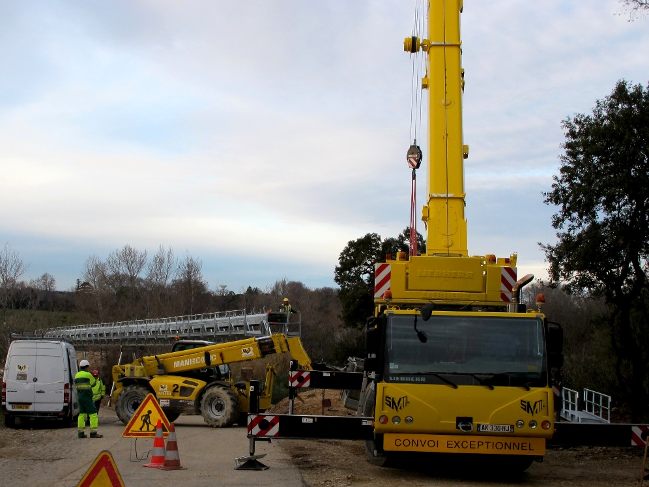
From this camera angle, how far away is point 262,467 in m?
10.6

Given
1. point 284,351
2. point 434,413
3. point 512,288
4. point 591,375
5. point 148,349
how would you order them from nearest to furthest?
point 434,413 < point 512,288 < point 284,351 < point 591,375 < point 148,349

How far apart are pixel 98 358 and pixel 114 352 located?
4889mm

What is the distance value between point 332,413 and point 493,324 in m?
16.3

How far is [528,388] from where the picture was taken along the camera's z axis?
940 cm

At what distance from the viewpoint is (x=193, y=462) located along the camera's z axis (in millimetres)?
11739

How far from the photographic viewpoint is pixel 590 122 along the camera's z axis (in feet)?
50.9

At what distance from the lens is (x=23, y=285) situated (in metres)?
61.6

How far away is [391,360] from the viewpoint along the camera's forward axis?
9.61m

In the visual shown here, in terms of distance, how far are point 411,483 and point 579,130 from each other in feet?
30.6

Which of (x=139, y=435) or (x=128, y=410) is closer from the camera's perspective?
(x=139, y=435)

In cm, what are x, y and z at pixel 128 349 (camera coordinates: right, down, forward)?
(-1442, 782, 5539)

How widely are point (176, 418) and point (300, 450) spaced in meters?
8.93

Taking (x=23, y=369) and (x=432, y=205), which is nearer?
(x=432, y=205)

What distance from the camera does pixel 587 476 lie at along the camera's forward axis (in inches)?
423

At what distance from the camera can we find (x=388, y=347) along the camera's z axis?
31.7 feet

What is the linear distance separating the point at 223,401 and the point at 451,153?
382 inches

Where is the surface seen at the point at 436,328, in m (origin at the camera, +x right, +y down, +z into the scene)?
(1.46, 1.10, 9.71)

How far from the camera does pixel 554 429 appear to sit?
984 centimetres

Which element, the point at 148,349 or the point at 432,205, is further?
the point at 148,349

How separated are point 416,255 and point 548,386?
142 inches

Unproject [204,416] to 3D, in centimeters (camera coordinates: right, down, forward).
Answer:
(-309, 446, 1939)

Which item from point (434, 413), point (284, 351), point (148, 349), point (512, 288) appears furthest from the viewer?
point (148, 349)
